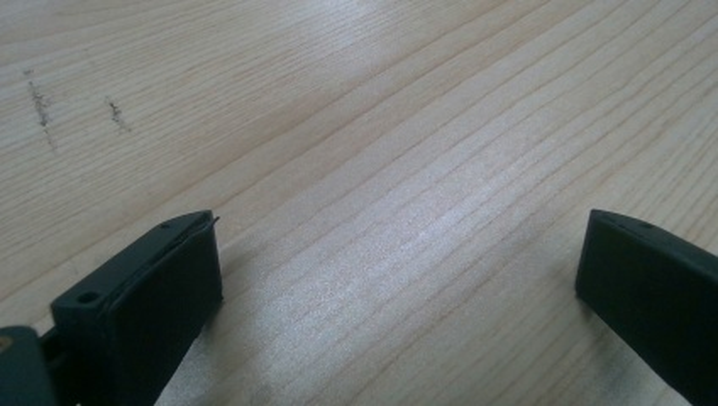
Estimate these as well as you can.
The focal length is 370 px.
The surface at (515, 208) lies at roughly 10.7 centimetres from the camera.
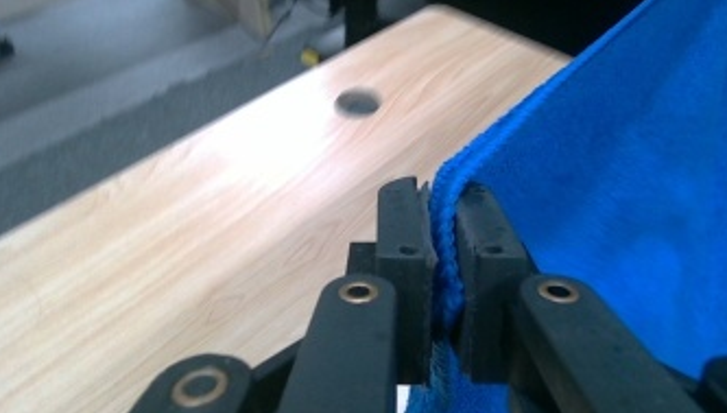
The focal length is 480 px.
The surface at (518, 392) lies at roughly 7.0 centimetres from the camera.
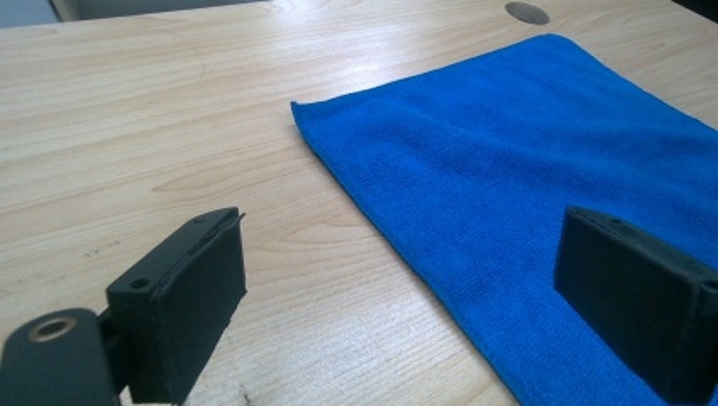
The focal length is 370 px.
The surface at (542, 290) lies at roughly 18.3 centimetres from the camera.
